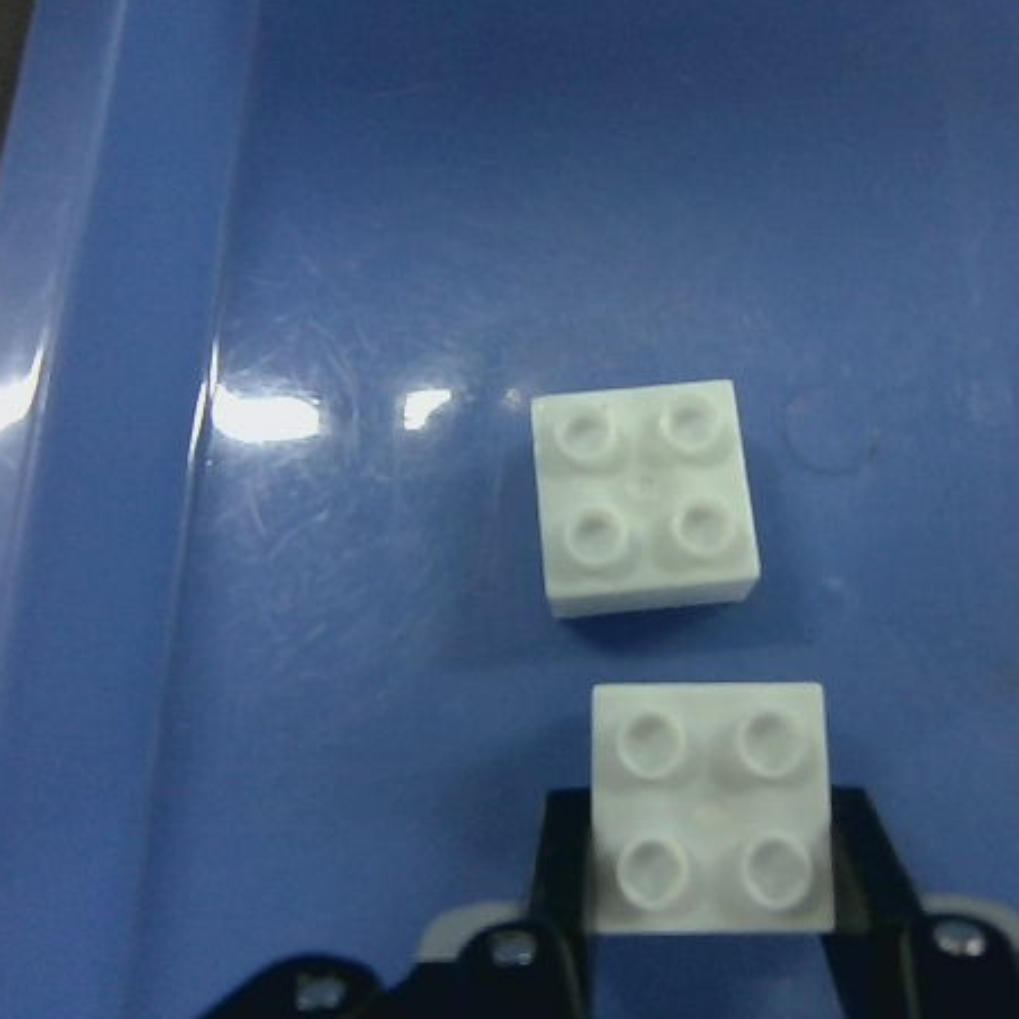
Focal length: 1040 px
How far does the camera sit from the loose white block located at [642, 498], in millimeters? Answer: about 156 millimeters
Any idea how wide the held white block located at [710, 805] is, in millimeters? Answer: about 32 millimeters
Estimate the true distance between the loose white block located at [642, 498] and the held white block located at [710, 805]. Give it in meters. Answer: about 0.045 meters
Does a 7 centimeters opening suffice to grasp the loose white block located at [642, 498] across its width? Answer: yes
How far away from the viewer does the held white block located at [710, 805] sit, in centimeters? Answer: about 13.7 centimeters
